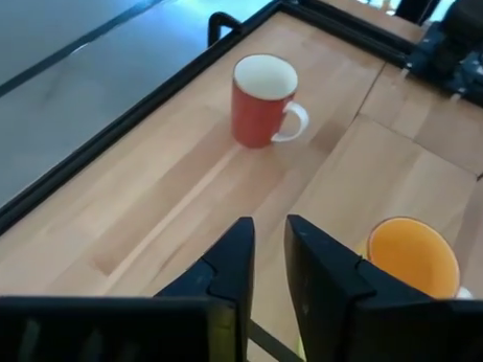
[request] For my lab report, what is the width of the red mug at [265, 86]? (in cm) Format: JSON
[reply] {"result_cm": 9.3}
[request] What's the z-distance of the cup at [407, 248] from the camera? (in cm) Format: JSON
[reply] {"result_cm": 33.4}
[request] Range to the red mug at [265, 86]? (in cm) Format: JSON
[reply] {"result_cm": 45.9}
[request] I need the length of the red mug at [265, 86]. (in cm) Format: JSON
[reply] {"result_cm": 13.7}
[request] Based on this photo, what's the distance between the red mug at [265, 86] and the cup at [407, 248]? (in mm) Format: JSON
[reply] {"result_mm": 264}
